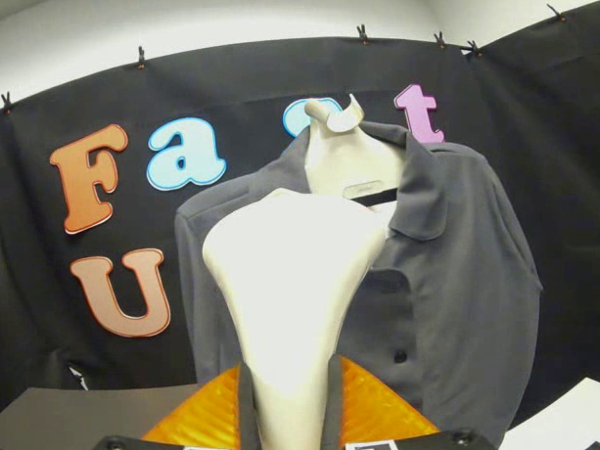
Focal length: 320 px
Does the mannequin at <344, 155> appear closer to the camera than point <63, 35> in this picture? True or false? True.
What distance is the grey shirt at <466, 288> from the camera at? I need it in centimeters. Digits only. 33.0
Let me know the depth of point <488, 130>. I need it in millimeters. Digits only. 1148
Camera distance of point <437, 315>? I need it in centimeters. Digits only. 31.8
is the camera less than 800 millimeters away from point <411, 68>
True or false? False.
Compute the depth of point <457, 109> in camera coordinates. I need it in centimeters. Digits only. 111.5
